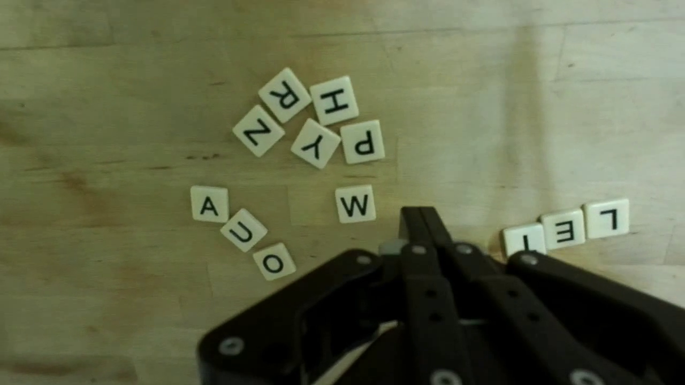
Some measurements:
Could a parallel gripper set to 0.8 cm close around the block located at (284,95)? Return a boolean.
false
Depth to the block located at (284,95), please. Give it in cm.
18.0 cm
